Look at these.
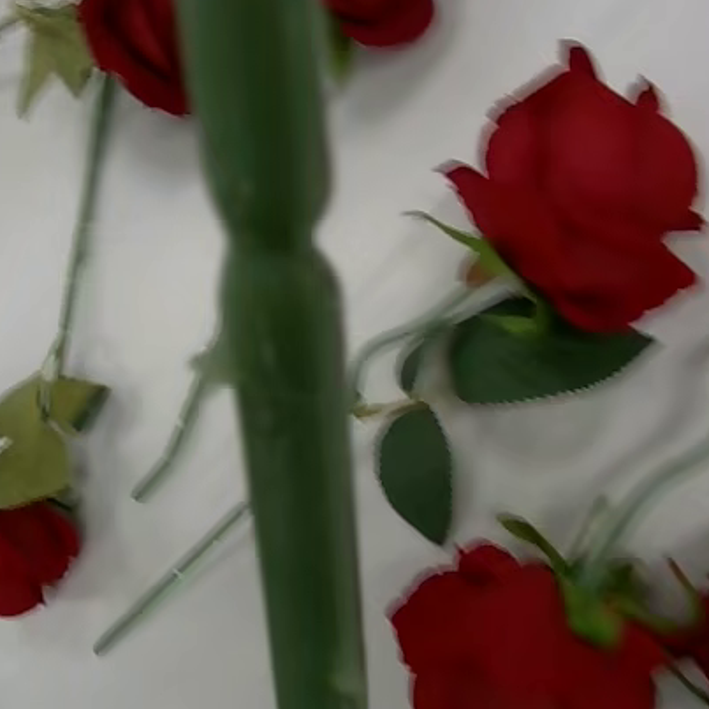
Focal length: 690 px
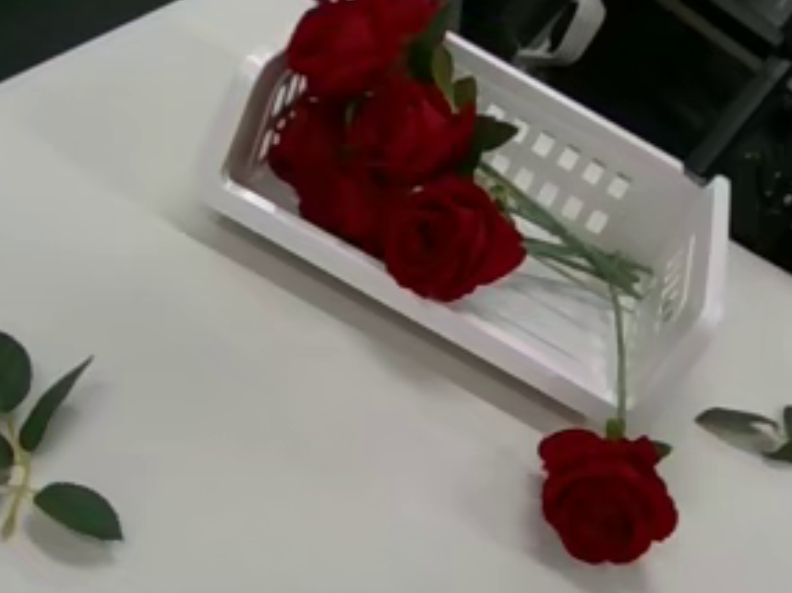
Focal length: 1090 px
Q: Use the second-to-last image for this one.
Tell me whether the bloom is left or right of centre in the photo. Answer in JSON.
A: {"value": "right"}
